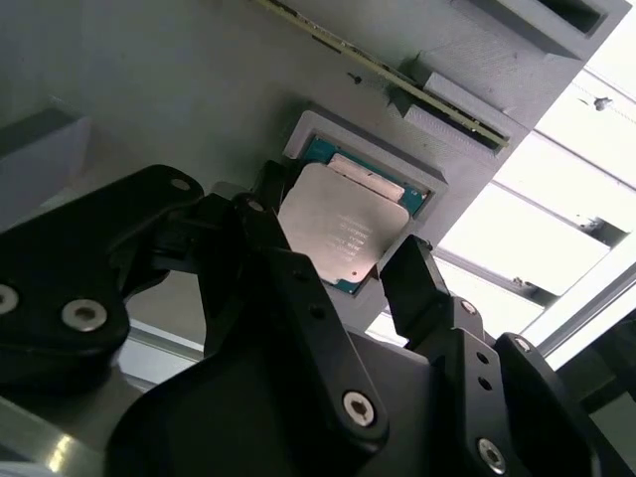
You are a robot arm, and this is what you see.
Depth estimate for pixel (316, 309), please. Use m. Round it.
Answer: 0.08 meters.
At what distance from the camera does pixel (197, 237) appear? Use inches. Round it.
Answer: 4 inches.
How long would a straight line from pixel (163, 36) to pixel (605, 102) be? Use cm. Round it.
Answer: 16 centimeters.
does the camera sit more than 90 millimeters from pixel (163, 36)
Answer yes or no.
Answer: Yes.
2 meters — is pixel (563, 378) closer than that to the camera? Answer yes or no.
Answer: Yes.
